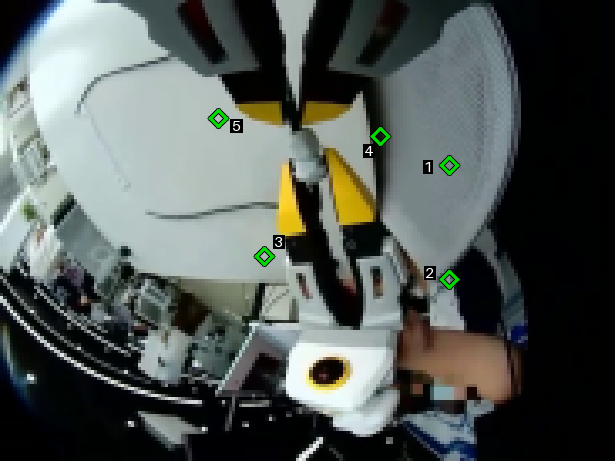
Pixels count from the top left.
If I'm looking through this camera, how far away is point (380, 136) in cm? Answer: 27.9 cm
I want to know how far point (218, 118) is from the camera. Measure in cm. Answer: 26.7 cm
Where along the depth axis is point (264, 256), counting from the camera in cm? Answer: 51.3 cm
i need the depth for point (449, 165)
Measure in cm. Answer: 19.1 cm
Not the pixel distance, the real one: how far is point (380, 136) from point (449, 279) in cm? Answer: 57.8 cm
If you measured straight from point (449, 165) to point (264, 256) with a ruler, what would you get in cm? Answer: 44.9 cm
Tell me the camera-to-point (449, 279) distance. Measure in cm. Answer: 54.8 cm
